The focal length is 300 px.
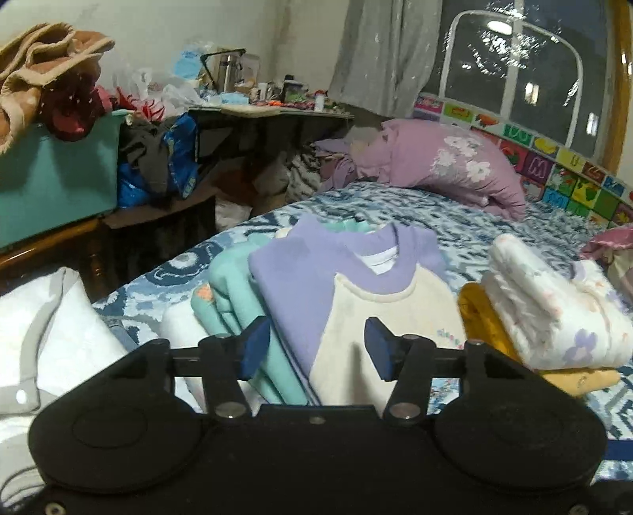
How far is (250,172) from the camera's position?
5.748 ft

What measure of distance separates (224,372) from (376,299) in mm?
173

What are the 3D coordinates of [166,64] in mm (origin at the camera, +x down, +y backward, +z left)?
(-875, -1009, 694)

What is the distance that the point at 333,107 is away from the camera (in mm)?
1432

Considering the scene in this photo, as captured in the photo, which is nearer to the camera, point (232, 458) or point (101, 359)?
point (232, 458)

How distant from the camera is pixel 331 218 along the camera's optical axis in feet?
2.271

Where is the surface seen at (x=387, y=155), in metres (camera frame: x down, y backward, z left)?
(-0.391, -1.092, -0.271)

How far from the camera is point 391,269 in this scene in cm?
27.4

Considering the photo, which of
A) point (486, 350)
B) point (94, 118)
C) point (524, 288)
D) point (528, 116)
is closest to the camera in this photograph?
point (486, 350)

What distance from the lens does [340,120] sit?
1.629 meters

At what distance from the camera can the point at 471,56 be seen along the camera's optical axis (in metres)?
1.170

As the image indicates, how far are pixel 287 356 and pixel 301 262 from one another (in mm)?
63

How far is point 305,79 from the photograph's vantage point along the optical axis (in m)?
1.641

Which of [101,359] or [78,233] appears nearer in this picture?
[101,359]

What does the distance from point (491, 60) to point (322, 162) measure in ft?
3.724

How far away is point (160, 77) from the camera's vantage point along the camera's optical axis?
0.817 metres

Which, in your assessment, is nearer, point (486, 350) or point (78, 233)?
point (486, 350)

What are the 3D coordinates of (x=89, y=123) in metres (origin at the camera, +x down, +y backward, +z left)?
(-0.304, -0.473, 0.524)

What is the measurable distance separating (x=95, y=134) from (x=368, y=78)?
1.360 meters

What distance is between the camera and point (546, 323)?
0.223 meters

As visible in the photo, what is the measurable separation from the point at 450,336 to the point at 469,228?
62.5cm

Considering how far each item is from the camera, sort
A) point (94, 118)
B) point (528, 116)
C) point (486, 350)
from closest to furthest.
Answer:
1. point (486, 350)
2. point (94, 118)
3. point (528, 116)

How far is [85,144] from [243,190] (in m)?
1.080
